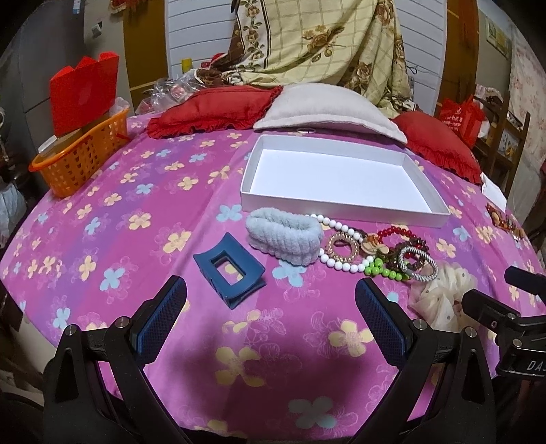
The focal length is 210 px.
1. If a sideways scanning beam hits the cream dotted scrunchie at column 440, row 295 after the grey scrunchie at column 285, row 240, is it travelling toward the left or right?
Right
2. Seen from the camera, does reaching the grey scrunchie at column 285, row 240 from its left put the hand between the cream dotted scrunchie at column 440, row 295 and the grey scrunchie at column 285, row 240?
No
